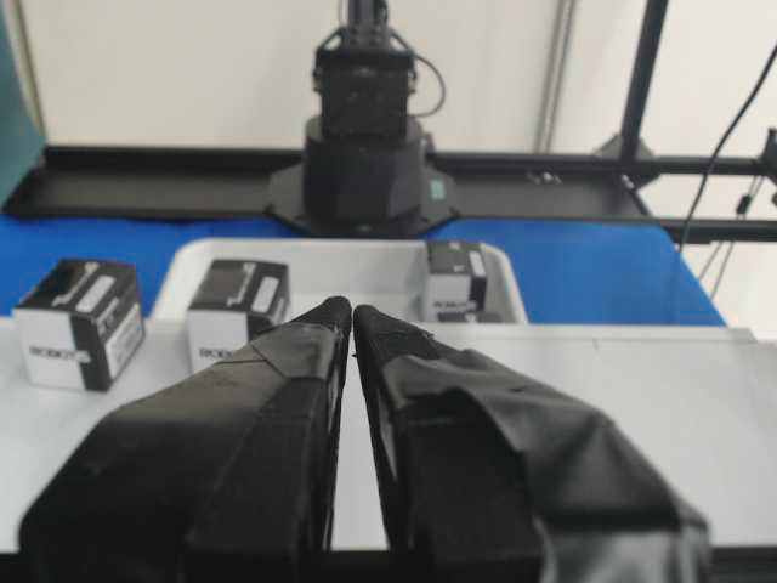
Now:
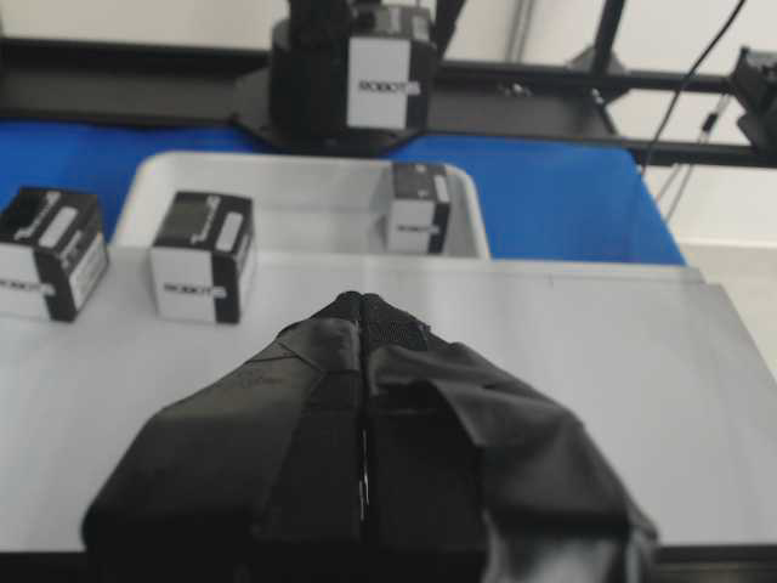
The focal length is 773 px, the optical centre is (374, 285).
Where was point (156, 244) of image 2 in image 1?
[192, 307]
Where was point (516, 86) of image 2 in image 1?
[546, 175]
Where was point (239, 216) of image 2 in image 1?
[275, 280]
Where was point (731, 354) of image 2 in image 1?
out of view
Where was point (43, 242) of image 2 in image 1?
[80, 307]
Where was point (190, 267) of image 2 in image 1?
[225, 330]
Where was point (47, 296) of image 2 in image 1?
[83, 364]
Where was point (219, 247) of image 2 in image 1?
[255, 308]
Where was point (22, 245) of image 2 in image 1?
[59, 311]
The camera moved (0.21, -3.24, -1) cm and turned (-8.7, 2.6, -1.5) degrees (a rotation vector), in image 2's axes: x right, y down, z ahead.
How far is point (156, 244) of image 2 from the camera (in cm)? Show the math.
Match in image 1: (192, 307)
Lens distortion: small
Without the rotation = (192, 307) rotated by (8.7, -2.6, 1.5) degrees = (154, 183)
Shift in y = 183 − 244 = -61 px
Pixels from centre = 183 − 285 = -102 px
Depth = (focal length × move down − pixels from centre × move ahead) / shift = (773 × (-3.24) − (-102) × (-1)) / (-61) = (-2504.52 − 102) / (-61) = -2606.52 / (-61) = 42.7 cm
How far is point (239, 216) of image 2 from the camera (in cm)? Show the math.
Match in image 1: (275, 280)
Lens distortion: small
Without the rotation = (275, 280) rotated by (8.7, -2.6, 1.5) degrees = (239, 158)
Shift in y = 158 − 216 = -58 px
Pixels from centre = 158 − 285 = -127 px
Depth = (focal length × move down − pixels from centre × move ahead) / shift = (773 × (-3.24) − (-127) × (-1)) / (-58) = (-2504.52 − 127) / (-58) = -2631.52 / (-58) = 45.4 cm
